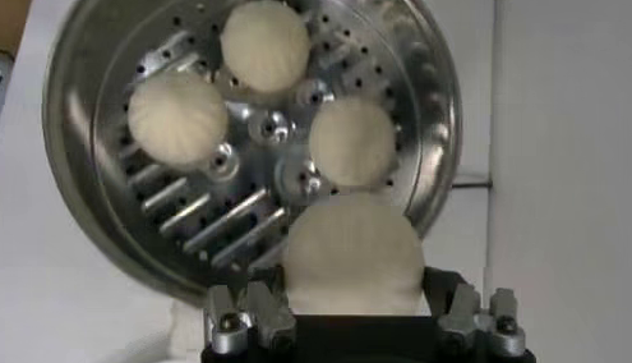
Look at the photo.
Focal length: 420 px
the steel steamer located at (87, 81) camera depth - 33 cm
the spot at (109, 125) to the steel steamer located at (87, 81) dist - 4 cm
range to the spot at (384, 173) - 36 cm
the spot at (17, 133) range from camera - 48 cm
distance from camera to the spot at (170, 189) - 35 cm
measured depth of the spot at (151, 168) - 35 cm
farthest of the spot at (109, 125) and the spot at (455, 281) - The spot at (109, 125)
